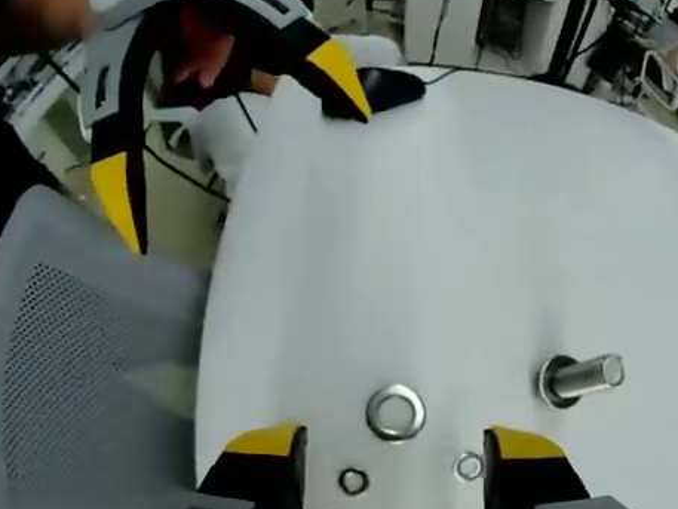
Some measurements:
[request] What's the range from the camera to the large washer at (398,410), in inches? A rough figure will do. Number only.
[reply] 7
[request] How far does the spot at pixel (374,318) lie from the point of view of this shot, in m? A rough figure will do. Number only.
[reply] 0.20
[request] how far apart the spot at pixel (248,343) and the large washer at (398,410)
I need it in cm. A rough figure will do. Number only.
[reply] 11
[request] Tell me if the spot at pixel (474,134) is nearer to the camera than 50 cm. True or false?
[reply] true
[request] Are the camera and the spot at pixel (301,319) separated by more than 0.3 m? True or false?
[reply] false
